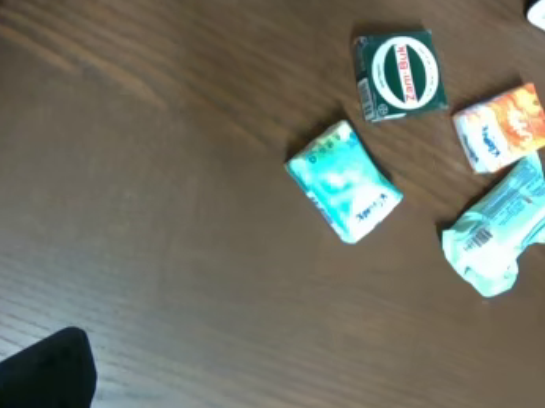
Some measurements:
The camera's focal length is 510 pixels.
How far is the teal packet seen at [353, 194] from the end of the gripper fingers? Around 10.5 inches, I'd say.
